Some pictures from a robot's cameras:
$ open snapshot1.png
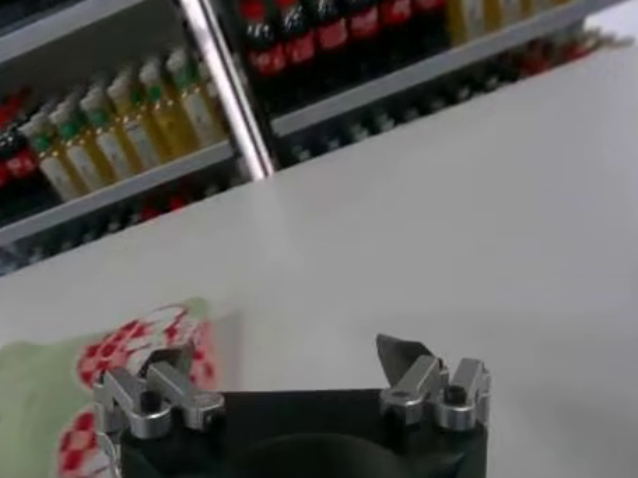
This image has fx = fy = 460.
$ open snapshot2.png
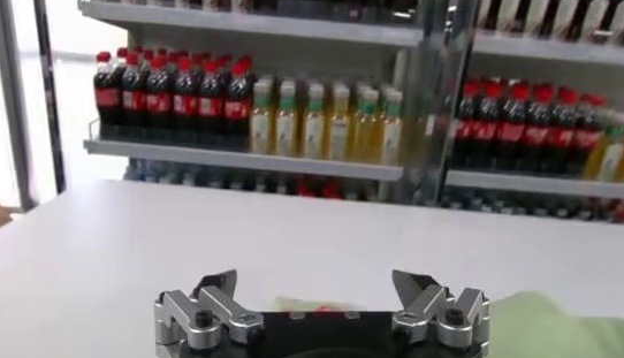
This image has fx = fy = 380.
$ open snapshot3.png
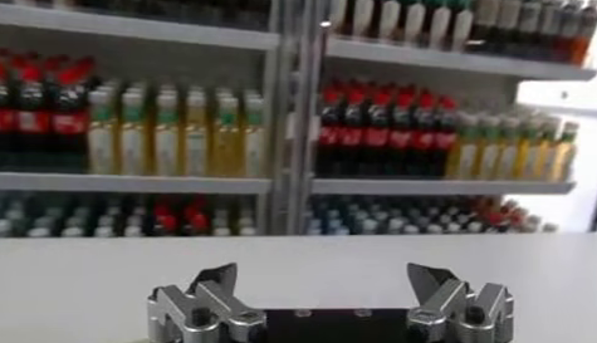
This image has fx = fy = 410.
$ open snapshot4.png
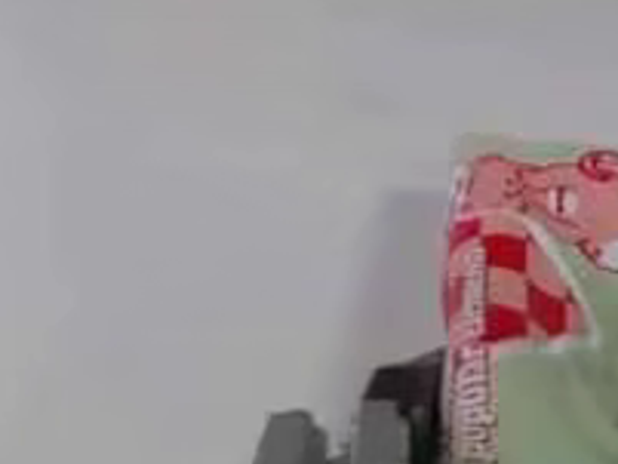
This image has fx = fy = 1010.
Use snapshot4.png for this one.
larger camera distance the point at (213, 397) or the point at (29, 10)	The point at (29, 10)
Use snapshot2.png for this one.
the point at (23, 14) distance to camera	155.8 centimeters
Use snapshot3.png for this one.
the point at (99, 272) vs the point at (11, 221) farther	The point at (11, 221)
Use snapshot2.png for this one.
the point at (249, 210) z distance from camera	53.1 centimeters
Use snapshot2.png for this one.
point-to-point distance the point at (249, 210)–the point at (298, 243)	10.9 centimeters
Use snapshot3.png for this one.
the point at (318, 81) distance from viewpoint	93.0 centimeters
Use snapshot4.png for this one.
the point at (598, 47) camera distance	42.1 centimeters
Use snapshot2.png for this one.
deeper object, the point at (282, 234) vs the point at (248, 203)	The point at (248, 203)
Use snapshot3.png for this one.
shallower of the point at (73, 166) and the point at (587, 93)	The point at (73, 166)
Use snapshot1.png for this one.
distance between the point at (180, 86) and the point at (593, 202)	87.1 centimeters
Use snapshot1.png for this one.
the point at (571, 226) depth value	34.3 centimeters
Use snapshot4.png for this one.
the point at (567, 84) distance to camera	38.9 centimeters
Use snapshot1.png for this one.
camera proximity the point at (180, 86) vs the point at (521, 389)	The point at (521, 389)
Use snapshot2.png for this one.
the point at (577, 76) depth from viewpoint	136.6 centimeters
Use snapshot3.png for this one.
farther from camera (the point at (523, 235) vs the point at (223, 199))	The point at (223, 199)
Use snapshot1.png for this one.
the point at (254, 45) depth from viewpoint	96.8 centimeters
